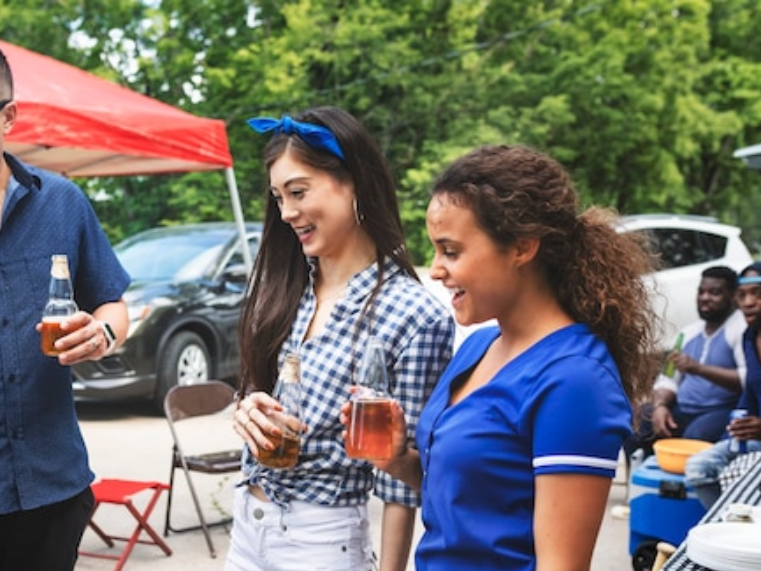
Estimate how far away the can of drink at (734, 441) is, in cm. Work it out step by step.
Edges: (738, 408), (737, 455)
Physical size ≈ 26.3 cm
Apparent size = √((738 - 737)² + (455 - 408)²) = 47 px
Focal length ≈ 940 px
Distance = focal length × physical size / apparent size = 940 × 26.3 / 47 = 526.0 cm
